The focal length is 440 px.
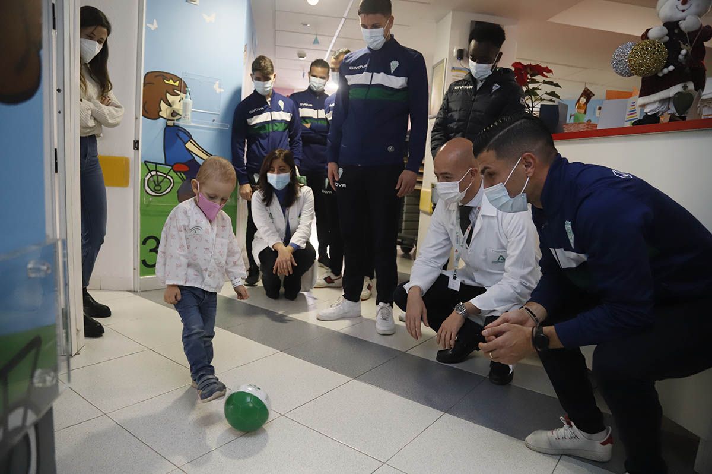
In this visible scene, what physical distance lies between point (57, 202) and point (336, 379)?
4.29ft

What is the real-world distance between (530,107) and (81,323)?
3.11 metres

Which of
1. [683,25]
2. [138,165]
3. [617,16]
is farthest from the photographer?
[617,16]

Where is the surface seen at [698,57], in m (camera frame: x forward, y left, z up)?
(2.04, -1.57, 0.82)

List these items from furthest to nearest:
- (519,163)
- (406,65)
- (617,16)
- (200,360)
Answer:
(617,16) → (406,65) → (200,360) → (519,163)

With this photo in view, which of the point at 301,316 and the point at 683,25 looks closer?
the point at 683,25

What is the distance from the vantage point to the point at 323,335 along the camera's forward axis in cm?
237

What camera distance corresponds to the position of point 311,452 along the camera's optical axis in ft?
4.37

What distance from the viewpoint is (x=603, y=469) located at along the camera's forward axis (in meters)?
1.34

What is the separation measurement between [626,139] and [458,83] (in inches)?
49.1

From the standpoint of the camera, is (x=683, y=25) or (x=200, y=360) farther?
(x=683, y=25)

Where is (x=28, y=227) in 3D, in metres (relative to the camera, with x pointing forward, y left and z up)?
(0.86, 0.63, 0.02)

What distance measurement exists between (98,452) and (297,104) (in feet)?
10.2

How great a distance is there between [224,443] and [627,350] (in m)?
1.17

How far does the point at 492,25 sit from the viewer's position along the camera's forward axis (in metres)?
2.71

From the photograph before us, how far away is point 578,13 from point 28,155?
584 cm

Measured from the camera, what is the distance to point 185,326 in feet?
5.47

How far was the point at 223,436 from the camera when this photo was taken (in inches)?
54.9

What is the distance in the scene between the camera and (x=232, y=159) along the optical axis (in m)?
3.41

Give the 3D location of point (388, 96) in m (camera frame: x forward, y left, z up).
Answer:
(2.47, -0.18, 0.78)

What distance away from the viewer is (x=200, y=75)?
10.5ft

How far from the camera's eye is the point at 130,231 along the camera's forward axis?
9.60 ft
